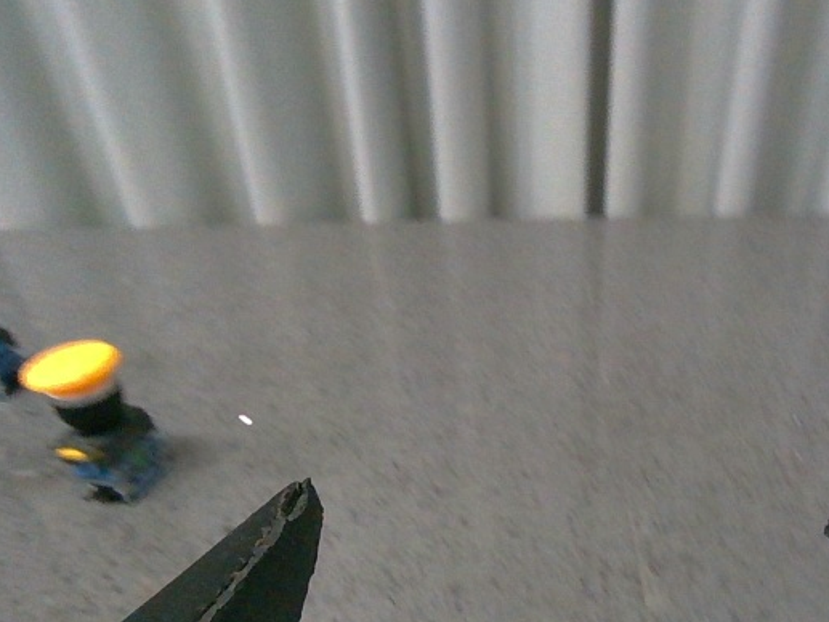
Query: would 7.4 centimetres of forward travel leave the gripper short of the round yellow cap seen at 69,369
Return a boolean.
Result: true
Query: Work out how far left or right the round yellow cap seen at 69,369 is from the claw. Use cm. Use a full sentence.
Result: The sideways correction needed to align the end effector with the round yellow cap seen at 69,369 is 20.9 centimetres left.
